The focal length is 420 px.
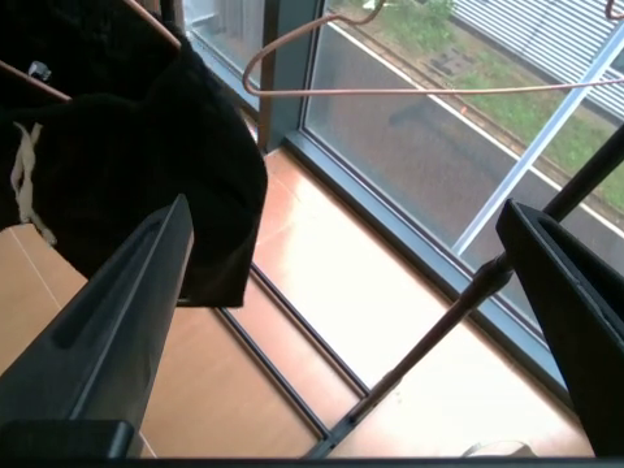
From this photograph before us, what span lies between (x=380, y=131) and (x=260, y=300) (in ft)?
2.189

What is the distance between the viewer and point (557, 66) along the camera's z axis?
2.927 ft

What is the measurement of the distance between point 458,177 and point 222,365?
87.7 centimetres

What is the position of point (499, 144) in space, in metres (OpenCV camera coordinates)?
(0.494, -0.234, 1.101)

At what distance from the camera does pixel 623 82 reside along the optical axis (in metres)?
0.817

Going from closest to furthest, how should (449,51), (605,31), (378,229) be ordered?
(605,31)
(449,51)
(378,229)

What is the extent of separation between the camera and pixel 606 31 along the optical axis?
791 mm

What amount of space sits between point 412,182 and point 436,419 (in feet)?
2.397

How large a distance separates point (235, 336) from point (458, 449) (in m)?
0.674

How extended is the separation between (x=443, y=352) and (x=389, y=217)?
18.90 inches

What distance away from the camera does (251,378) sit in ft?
3.790

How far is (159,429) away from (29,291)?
1.803ft

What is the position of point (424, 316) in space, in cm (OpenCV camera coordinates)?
(34.6, 25.4, 129.4)

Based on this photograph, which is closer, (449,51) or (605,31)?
(605,31)

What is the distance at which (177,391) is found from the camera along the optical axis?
3.683ft

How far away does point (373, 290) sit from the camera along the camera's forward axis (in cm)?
132.7

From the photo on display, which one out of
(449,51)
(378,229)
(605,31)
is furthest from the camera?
(378,229)

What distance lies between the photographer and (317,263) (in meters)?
1.364

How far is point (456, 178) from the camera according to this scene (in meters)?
1.274

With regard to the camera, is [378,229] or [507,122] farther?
[378,229]

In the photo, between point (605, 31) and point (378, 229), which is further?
point (378, 229)

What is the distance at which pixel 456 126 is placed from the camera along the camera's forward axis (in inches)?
45.83

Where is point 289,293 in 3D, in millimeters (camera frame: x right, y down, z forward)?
(-70, 182, 1301)
